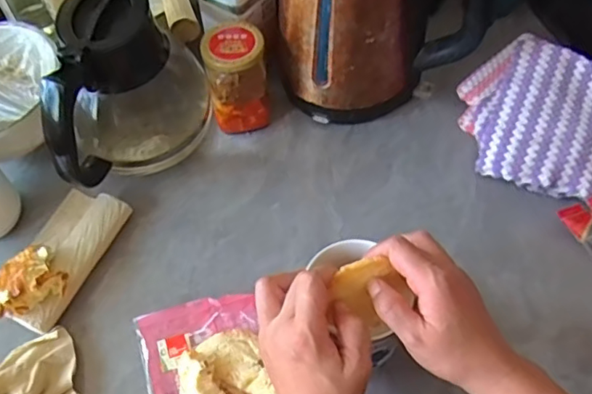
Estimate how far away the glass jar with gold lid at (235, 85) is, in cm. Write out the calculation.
Edge pixels: (229, 23), (243, 133)
Physical span ≈ 12.1 cm
Span in pixels = sqrt((243 - 229)^2 + (133 - 23)^2) = 111 px
Focal length ≈ 560 px
Distance from the camera = focal length * physical span / span in pixels = 560 * 12.1 / 111 = 61.0 cm
